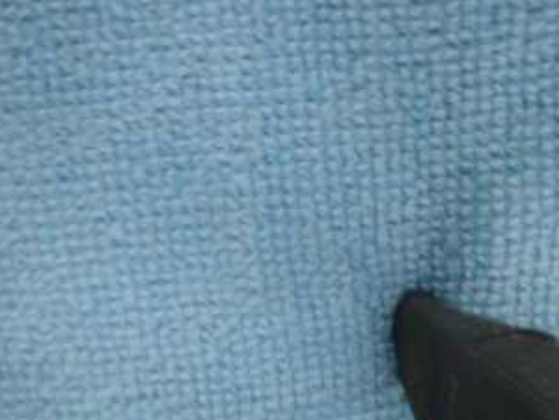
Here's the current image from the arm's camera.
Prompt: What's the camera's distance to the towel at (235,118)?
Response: 15.6 cm

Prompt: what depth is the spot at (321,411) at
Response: 16.3 cm

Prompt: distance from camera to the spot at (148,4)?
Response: 15.2 cm

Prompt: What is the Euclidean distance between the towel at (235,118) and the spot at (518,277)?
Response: 4.3 cm

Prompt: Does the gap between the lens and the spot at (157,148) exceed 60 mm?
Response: yes

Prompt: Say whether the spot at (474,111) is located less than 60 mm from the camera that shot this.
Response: no

